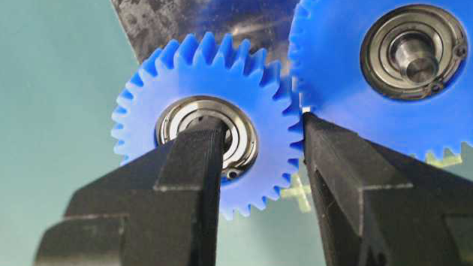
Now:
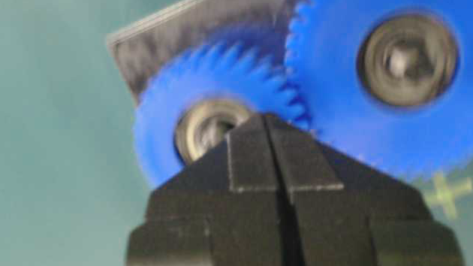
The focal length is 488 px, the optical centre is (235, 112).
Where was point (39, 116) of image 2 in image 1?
[37, 58]
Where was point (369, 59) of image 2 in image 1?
[374, 50]
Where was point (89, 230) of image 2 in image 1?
[84, 171]
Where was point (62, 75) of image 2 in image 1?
[61, 19]
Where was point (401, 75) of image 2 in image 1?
[404, 71]
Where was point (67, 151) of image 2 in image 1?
[64, 95]
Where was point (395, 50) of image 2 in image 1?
[401, 45]
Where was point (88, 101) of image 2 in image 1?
[87, 48]
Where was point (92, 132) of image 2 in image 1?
[90, 79]
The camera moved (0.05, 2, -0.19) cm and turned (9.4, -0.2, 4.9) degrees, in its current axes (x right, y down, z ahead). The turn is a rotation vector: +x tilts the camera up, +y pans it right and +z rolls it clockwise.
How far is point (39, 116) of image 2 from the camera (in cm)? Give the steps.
Match in image 1: (37, 58)
Lens distortion: small
Corrected for the turn = (37, 58) rotated by (-9.4, 0.2, -4.9) degrees = (39, 155)
Parallax in y = 155 - 116 = 39 px
Pixels from centre = 155 - 112 = 43 px
Depth = (focal length * move down - pixels from centre * move ahead) / parallax = (488 * 2 - 43 * (-0.19)) / 39 = (976 - (-8.17)) / 39 = 984.17 / 39 = 25.2 cm
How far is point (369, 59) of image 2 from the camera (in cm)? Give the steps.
Match in image 1: (374, 50)
Lens distortion: small
Corrected for the turn = (374, 50) rotated by (-9.4, 0.2, -4.9) degrees = (372, 119)
Parallax in y = 119 - 59 = 60 px
Pixels from centre = 119 - 112 = 7 px
Depth = (focal length * move down - pixels from centre * move ahead) / parallax = (488 * 2 - 7 * (-0.19)) / 60 = (976 - (-1.33)) / 60 = 977.33 / 60 = 16.3 cm
